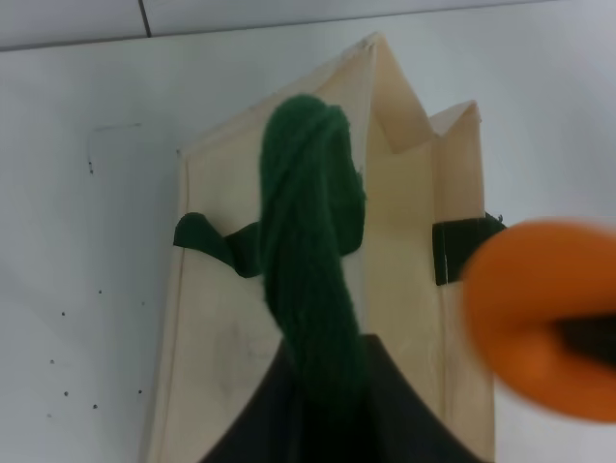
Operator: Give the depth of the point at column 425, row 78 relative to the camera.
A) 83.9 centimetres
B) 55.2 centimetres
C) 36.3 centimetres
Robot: B) 55.2 centimetres
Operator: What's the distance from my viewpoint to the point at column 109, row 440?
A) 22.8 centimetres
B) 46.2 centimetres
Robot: B) 46.2 centimetres
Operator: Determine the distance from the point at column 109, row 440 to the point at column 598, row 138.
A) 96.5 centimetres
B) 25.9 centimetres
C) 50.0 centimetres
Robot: C) 50.0 centimetres
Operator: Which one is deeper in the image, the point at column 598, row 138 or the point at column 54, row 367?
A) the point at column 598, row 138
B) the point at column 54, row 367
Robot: A) the point at column 598, row 138
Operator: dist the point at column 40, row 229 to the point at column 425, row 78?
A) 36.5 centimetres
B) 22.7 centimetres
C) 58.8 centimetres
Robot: A) 36.5 centimetres
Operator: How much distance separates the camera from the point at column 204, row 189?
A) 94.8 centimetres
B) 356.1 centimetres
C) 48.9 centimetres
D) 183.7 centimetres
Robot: C) 48.9 centimetres
